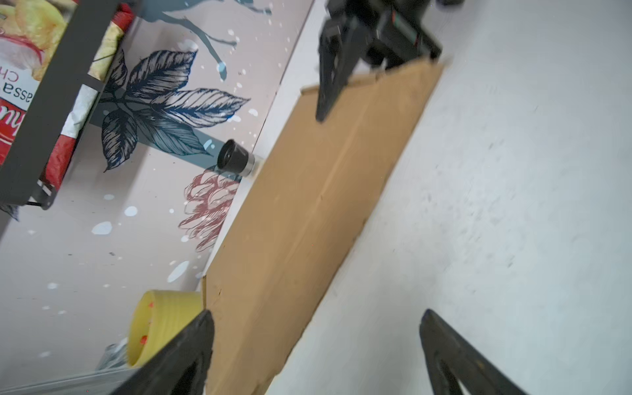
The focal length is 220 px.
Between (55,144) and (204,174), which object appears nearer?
(55,144)

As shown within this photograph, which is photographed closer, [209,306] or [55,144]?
[209,306]

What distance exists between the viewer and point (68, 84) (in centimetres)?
31.8

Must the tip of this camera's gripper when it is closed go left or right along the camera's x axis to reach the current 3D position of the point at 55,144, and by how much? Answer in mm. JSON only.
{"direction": "left", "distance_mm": 377}

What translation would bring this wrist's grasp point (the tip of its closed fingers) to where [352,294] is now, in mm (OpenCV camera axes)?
(55, 87, 227)

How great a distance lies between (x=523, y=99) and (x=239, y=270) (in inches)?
14.08

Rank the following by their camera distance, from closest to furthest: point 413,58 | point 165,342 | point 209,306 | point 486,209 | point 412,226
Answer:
point 413,58 < point 209,306 < point 486,209 < point 412,226 < point 165,342

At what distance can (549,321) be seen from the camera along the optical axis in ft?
0.641

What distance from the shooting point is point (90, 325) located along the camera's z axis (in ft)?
1.720

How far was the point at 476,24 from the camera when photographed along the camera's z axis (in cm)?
31.7

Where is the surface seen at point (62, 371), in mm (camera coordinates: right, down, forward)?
(-575, 381, 507)

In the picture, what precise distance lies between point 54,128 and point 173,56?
0.298 meters

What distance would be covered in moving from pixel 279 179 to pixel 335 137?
0.248 feet

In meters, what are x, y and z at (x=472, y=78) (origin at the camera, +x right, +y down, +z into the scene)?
(0.213, -0.144, 0.300)

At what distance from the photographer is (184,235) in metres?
0.619

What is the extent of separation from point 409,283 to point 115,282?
2.184ft

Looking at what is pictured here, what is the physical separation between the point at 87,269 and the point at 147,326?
217 mm

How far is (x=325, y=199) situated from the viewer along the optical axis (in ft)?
0.520

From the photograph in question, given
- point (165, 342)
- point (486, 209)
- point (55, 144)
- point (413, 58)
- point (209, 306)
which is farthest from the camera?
point (165, 342)

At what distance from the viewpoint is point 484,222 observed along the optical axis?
24.6 centimetres

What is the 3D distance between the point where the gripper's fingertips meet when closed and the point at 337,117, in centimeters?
14.7

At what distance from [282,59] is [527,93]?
2.042 ft

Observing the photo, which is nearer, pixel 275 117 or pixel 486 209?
pixel 486 209

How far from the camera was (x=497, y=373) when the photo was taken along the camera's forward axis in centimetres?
6.3

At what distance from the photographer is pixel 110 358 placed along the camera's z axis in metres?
0.563

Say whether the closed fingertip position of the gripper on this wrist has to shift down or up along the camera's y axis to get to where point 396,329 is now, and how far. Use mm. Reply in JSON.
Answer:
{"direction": "down", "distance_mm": 105}

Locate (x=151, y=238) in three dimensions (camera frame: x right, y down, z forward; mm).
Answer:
(-419, 109, 571)
